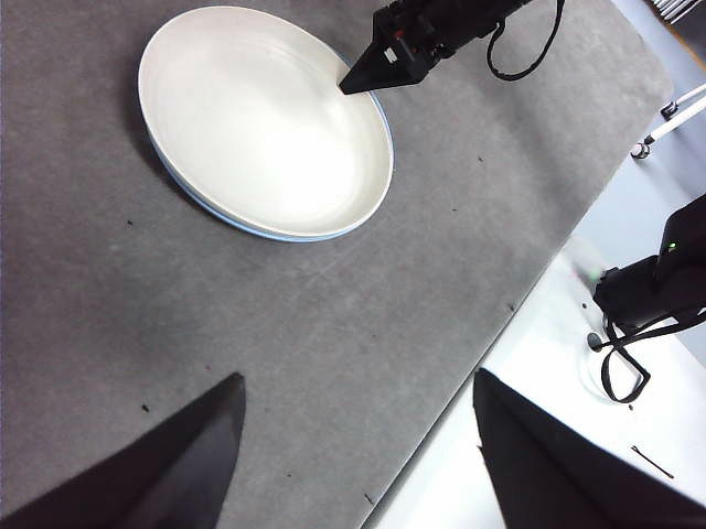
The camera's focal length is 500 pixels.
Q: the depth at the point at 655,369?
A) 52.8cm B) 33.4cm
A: A
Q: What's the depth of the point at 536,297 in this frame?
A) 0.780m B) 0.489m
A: B
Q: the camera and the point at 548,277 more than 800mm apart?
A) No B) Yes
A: A
